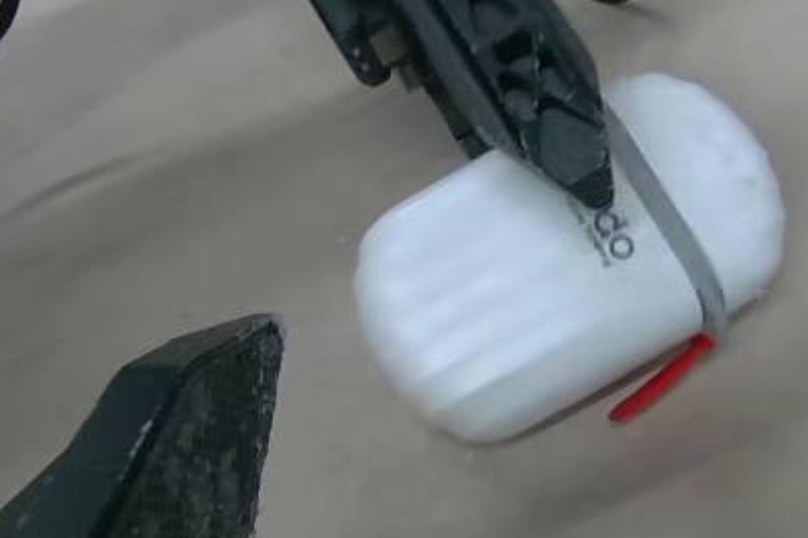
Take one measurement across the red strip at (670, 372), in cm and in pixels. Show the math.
Real span ~ 3.1 cm
Edge pixels: (615, 422), (711, 337)
Apparent span = sqrt((711 - 615)**2 + (422 - 337)**2) = 128 px
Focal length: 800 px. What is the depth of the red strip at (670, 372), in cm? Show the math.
Depth = focal length * real span / apparent span = 800 * 3.1 / 128 = 19.4 cm
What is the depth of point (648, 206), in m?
0.177
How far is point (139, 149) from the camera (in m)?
0.290
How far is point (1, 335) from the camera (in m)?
0.252
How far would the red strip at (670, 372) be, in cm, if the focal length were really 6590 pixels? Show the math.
Depth = focal length * real span / apparent span = 6590 * 3.1 / 128 = 159.6 cm
